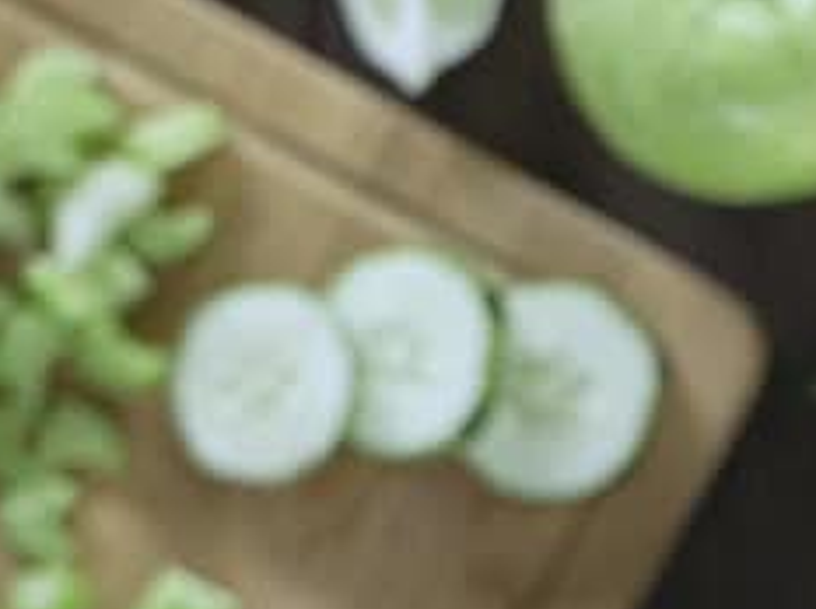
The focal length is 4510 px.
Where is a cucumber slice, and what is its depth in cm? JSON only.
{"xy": [565, 397], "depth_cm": 89.7}
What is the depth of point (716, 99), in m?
0.87
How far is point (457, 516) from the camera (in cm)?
91.1
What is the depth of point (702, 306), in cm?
91.4
